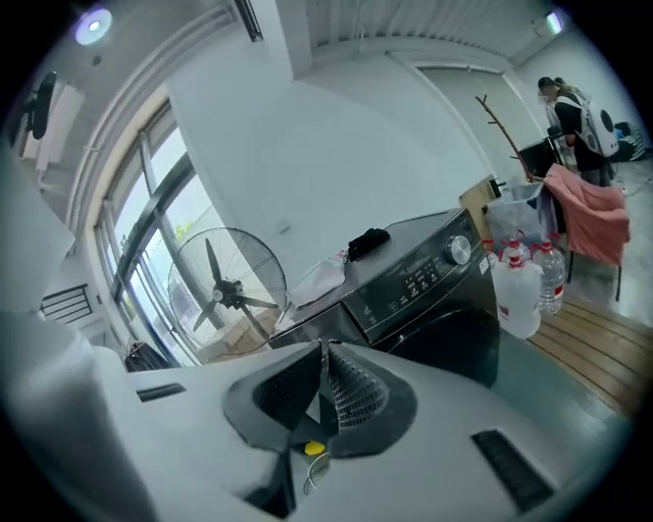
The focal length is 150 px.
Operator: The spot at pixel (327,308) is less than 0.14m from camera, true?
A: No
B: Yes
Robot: A
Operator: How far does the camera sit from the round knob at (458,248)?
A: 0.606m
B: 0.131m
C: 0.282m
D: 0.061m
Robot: C
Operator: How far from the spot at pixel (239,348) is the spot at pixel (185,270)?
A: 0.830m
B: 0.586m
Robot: B
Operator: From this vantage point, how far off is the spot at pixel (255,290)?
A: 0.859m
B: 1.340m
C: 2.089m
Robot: A
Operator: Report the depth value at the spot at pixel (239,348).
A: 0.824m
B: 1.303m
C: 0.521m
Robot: A
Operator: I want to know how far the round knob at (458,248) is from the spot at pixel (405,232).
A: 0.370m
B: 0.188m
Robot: B
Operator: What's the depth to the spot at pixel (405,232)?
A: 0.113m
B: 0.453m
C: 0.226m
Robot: B
